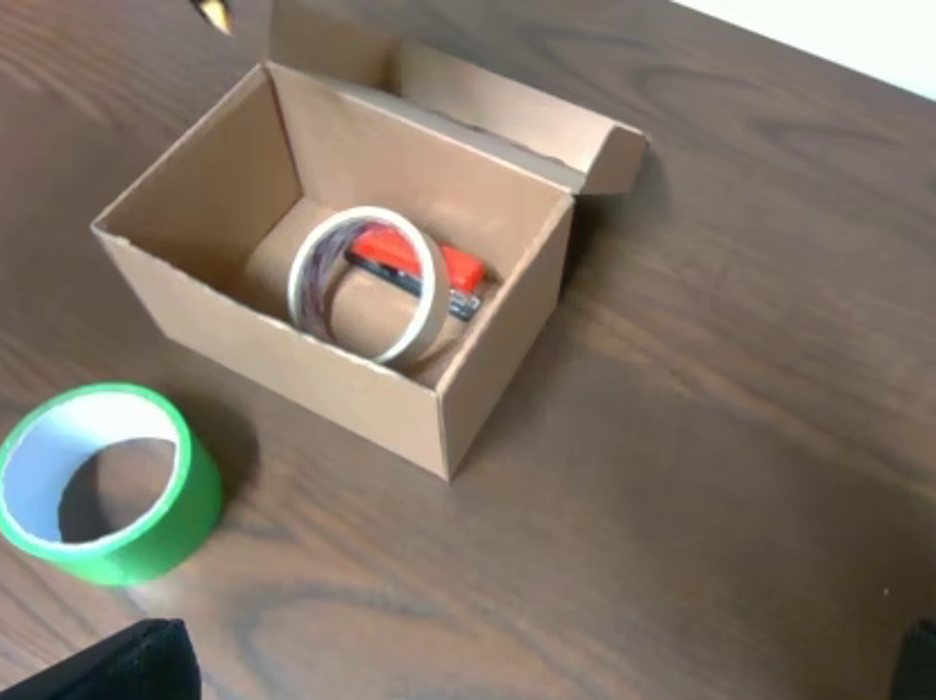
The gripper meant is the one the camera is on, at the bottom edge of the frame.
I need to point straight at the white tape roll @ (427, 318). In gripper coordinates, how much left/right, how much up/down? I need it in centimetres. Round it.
6 centimetres to the left / 5 centimetres down
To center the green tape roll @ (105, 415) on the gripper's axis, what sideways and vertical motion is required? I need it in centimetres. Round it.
22 centimetres to the left / 9 centimetres down
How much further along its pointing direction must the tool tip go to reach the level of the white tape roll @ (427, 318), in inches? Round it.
12 inches
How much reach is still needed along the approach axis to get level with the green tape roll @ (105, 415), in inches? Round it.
10 inches
